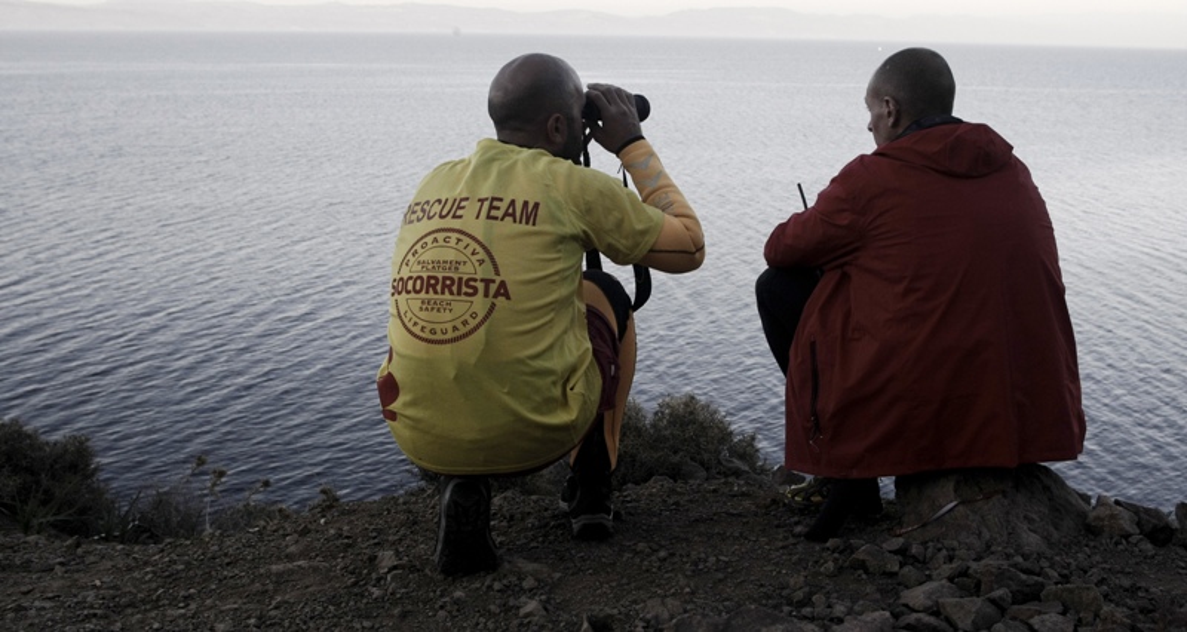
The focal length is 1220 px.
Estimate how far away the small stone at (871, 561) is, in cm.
453.9
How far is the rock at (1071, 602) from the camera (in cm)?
403.5
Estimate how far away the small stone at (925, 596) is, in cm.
414.1
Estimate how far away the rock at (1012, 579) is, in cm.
419.5
